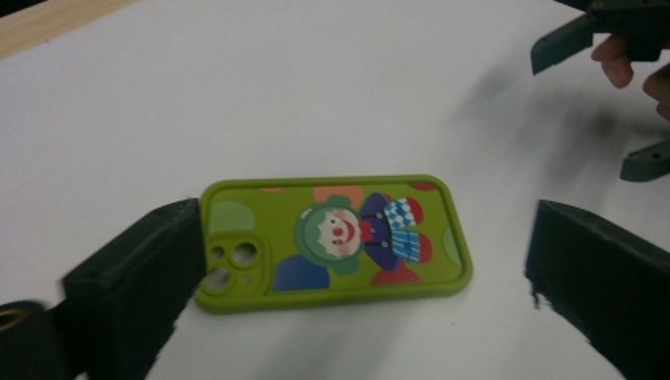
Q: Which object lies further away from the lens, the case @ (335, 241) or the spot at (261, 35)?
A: spot at (261, 35)
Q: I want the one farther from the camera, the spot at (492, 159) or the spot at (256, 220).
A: spot at (492, 159)
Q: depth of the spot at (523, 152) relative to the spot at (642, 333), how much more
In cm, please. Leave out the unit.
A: 19.3
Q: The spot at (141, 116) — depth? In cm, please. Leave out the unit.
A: 24.3
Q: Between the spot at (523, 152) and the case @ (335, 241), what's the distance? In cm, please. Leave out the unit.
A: 16.4
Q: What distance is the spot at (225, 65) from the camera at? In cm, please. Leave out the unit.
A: 27.9
